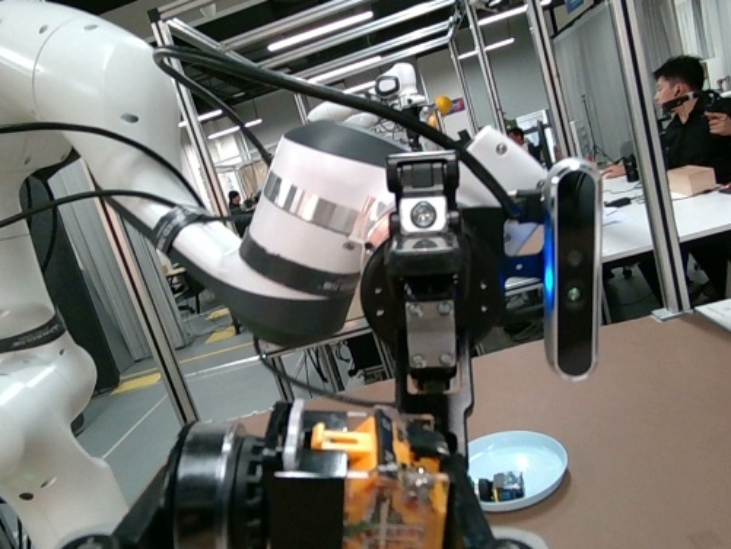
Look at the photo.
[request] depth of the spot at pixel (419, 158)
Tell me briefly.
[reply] The spot at pixel (419, 158) sits 27.4 cm from the camera.
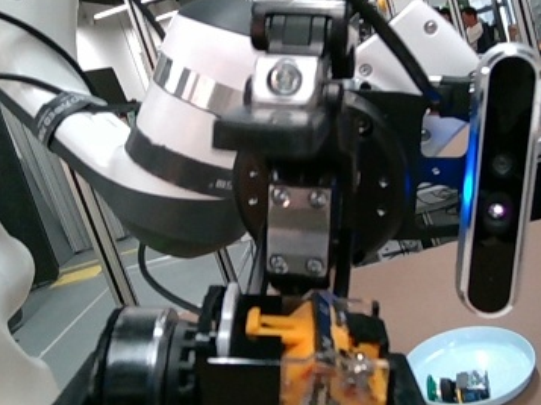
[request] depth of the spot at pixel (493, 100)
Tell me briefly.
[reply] The spot at pixel (493, 100) sits 19.8 cm from the camera.
